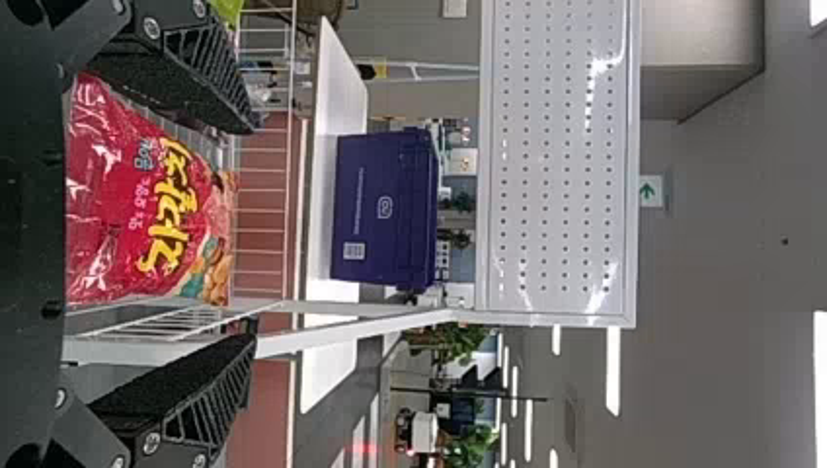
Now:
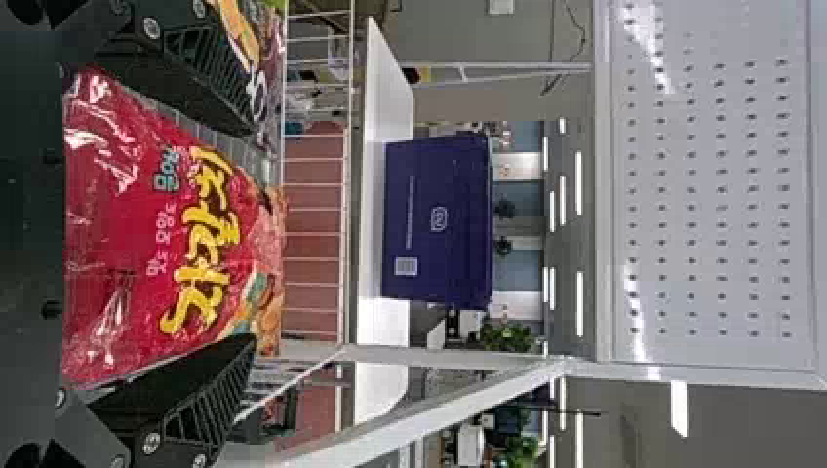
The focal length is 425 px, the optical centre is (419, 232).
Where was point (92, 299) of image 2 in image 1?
[90, 242]
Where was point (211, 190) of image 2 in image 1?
[175, 170]
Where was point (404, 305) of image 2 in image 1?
[354, 286]
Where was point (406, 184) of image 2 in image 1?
[355, 175]
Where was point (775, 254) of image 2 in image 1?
[602, 230]
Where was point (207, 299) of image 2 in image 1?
[172, 250]
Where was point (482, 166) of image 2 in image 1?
[425, 161]
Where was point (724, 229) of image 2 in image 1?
[568, 211]
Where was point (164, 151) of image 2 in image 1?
[141, 140]
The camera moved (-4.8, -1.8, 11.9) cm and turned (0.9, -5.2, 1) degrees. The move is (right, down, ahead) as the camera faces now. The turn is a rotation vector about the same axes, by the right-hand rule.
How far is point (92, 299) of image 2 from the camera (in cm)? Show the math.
In image 1: (90, 242)
Lens distortion: small
With the camera's turn undone = (90, 242) rotated by (-0.9, 5.2, -1) degrees = (148, 253)
Shift in x = 148 − 92 = 56 px
Pixels from centre = 148 − 419 = -271 px
Depth = (focal length × move right − pixels from centre × move ahead) ÷ shift = (425 × (-4.8) − (-271) × 11.9) ÷ 56 = (-2040 − (-3224.9)) ÷ 56 = 1184.9 ÷ 56 = 21.2 cm
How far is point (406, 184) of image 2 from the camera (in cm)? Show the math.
In image 1: (355, 175)
Lens distortion: small
With the camera's turn undone = (355, 175) rotated by (-0.9, 5.2, -1) degrees = (393, 183)
Shift in x = 393 − 406 = -13 px
Pixels from centre = 393 − 419 = -26 px
Depth = (focal length × move right − pixels from centre × move ahead) ÷ shift = (425 × (-4.8) − (-26) × 11.9) ÷ (-13) = (-2040 − (-309.4)) ÷ (-13) = -1730.6 ÷ (-13) = 133.1 cm
